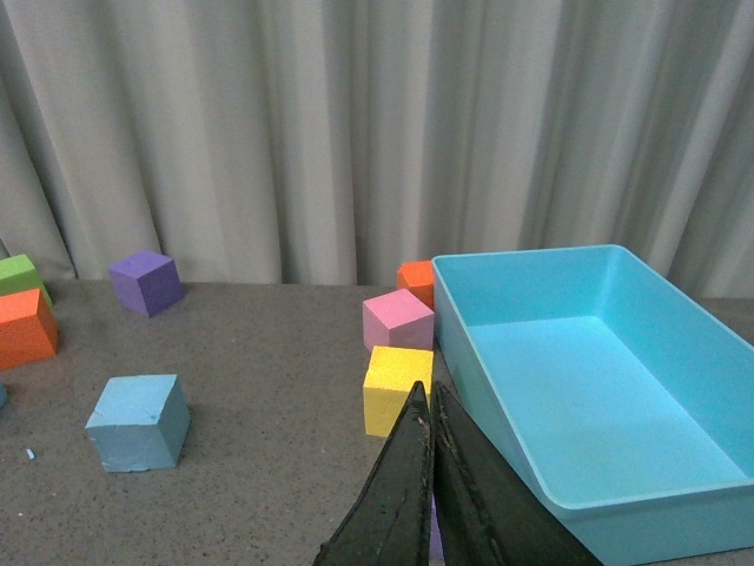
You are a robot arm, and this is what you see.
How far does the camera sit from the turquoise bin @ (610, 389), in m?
0.499 m
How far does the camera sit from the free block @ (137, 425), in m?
0.381 m
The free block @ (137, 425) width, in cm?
8.6 cm
